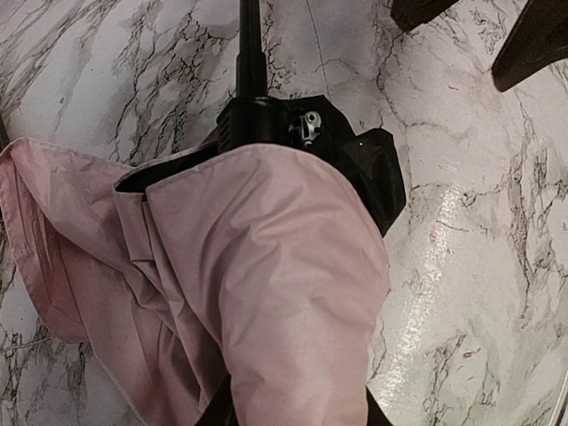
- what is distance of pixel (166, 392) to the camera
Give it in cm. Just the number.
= 10.1
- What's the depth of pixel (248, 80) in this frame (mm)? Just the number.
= 82
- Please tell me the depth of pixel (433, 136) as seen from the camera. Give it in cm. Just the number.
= 16.6
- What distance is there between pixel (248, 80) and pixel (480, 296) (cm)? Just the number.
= 15.9
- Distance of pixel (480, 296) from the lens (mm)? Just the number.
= 142
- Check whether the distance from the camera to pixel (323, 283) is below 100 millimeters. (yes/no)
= yes
